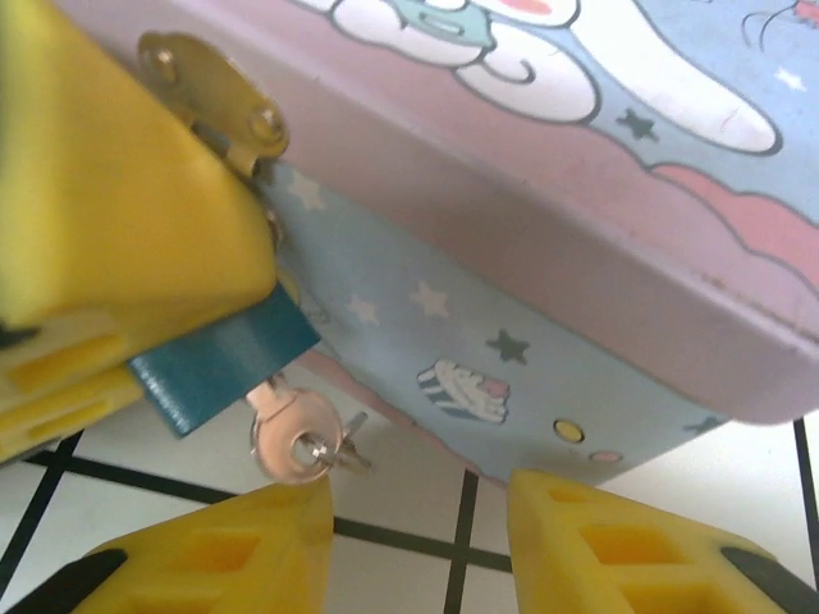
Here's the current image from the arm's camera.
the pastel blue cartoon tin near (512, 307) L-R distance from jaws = right by 1.2 cm
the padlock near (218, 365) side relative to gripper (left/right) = left
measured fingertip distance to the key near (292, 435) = 2.9 cm
